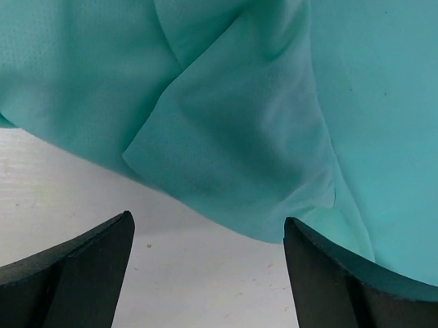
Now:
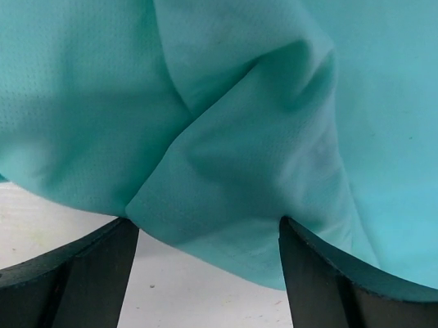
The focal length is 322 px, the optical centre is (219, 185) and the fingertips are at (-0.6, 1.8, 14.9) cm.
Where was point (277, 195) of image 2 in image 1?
[262, 138]
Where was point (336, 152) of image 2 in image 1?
[316, 101]
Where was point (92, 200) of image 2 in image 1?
[91, 145]
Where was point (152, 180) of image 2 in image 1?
[147, 126]
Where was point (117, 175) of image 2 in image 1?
[114, 121]
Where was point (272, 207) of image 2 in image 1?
[258, 150]
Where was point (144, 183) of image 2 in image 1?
[140, 130]
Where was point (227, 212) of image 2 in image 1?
[216, 159]
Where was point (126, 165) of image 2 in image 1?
[122, 111]
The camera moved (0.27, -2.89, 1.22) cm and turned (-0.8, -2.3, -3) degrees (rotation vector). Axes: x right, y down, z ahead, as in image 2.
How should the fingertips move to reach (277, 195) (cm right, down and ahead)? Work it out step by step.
Same point in image 1: (262, 138)
Lens distortion: small
Without the rotation = (262, 138) rotated by (0.8, 2.3, 3) degrees = (278, 136)
Parallax in y = 136 - 195 = -59 px
Pixels from centre = 136 - 185 = -49 px
Depth = (focal length * move down - pixels from centre * move ahead) / parallax = (322 * (-2.89) - (-49) * 1.22) / (-59) = (-930.58 - (-59.78)) / (-59) = -870.8 / (-59) = 14.8 cm
Right of the camera = (x - centre x) * depth / focal length = (277 - 219) * 14.8 / 322 = 2.7 cm
Down from the camera = (y - centre y) * depth / focal length = (195 - 185) * 14.8 / 322 = 0.5 cm
From the fingertips = (right, down, depth) - fingertips = (2.7, 0.5, 14.8) - (-0.6, 1.8, 14.9) = (3.3, -1.3, -0.1) cm
Between the fingers? maybe
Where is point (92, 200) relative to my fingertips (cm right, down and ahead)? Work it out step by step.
Same point in image 1: (91, 145)
Lens distortion: small
Without the rotation = (91, 145) rotated by (0.8, 2.3, 3) degrees = (108, 135)
Parallax in y = 135 - 200 = -65 px
Pixels from centre = 135 - 185 = -50 px
Depth = (focal length * move down - pixels from centre * move ahead) / parallax = (322 * (-2.89) - (-50) * 1.22) / (-65) = (-930.58 - (-61)) / (-65) = -869.58 / (-65) = 13.4 cm
Right of the camera = (x - centre x) * depth / focal length = (92 - 219) * 13.4 / 322 = -5.3 cm
Down from the camera = (y - centre y) * depth / focal length = (200 - 185) * 13.4 / 322 = 0.6 cm
From the fingertips = (right, down, depth) - fingertips = (-5.3, 0.6, 13.4) - (-0.6, 1.8, 14.9) = (-4.7, -1.2, -1.5) cm
Between the fingers? no
